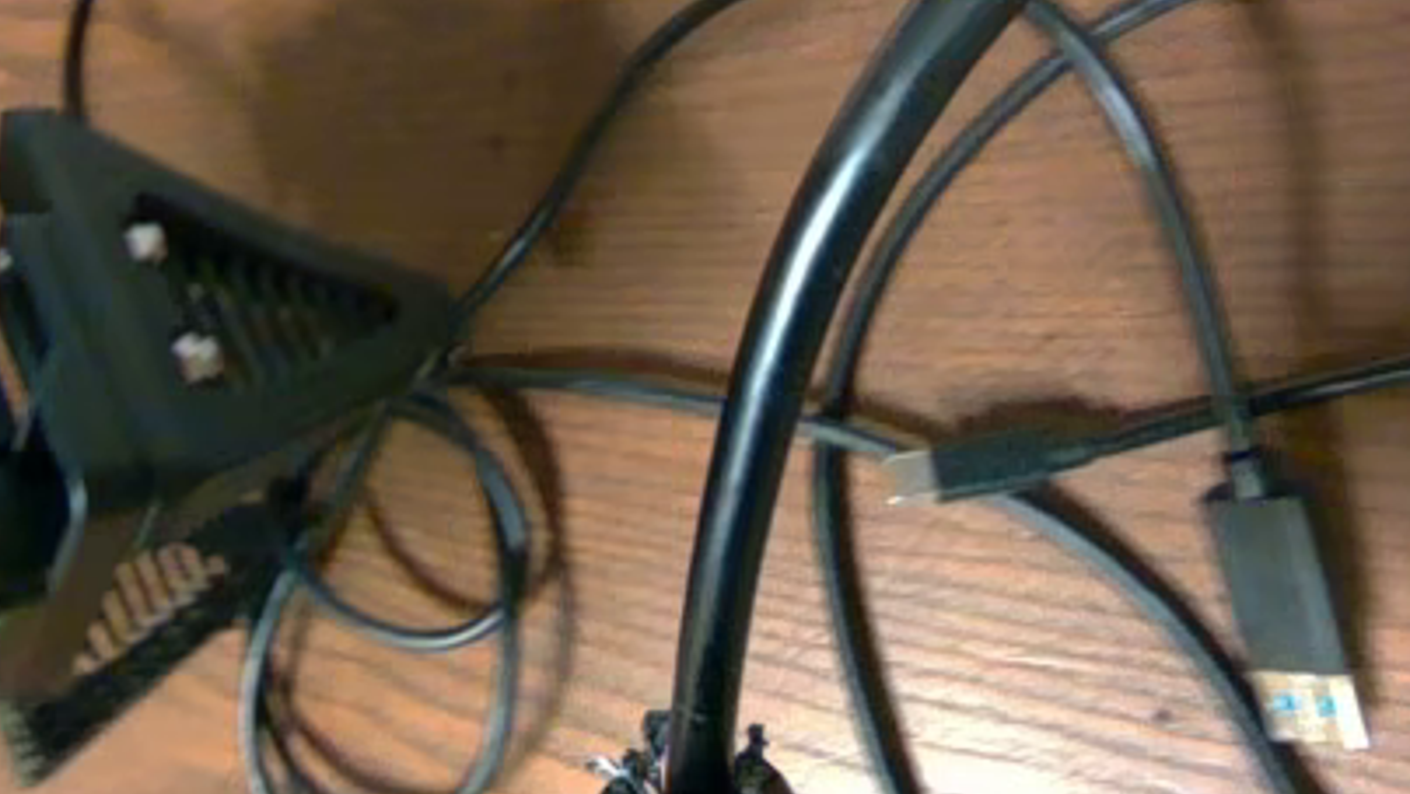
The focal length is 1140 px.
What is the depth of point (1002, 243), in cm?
19.6
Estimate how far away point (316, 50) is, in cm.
29.3
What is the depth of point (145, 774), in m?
0.309
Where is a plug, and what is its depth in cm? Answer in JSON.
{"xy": [1289, 617], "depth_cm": 16.7}
